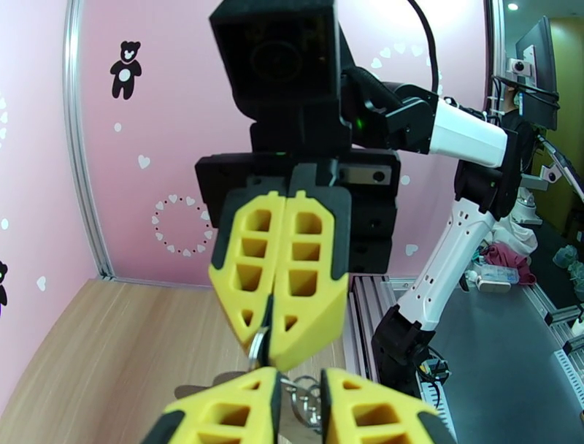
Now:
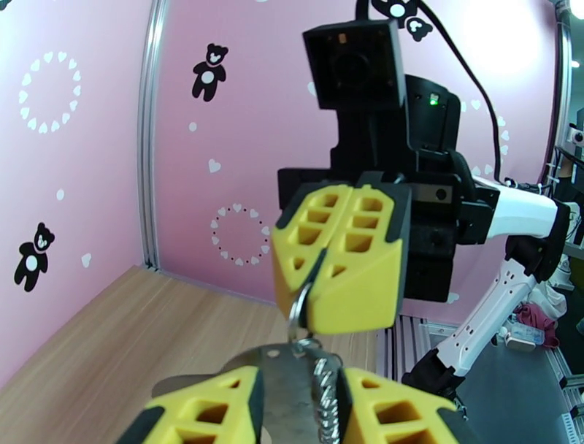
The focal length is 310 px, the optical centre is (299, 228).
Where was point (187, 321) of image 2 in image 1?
[146, 323]
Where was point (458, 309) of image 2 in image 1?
[419, 261]
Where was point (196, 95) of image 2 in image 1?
[116, 95]
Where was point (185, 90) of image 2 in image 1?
[106, 92]
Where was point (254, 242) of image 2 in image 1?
[196, 229]
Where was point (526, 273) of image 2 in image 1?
[481, 211]
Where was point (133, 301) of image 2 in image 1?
[93, 314]
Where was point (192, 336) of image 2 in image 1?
[152, 337]
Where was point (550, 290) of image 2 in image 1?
[515, 226]
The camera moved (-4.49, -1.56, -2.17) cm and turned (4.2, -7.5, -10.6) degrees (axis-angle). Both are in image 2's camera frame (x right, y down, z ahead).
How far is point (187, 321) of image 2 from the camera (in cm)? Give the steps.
In image 1: (146, 323)
Lens distortion: too large to triangulate
Estimated depth ≈ 64.3 cm
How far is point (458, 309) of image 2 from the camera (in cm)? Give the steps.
In image 1: (419, 261)
Lens distortion: too large to triangulate
Estimated depth ≈ 73.0 cm
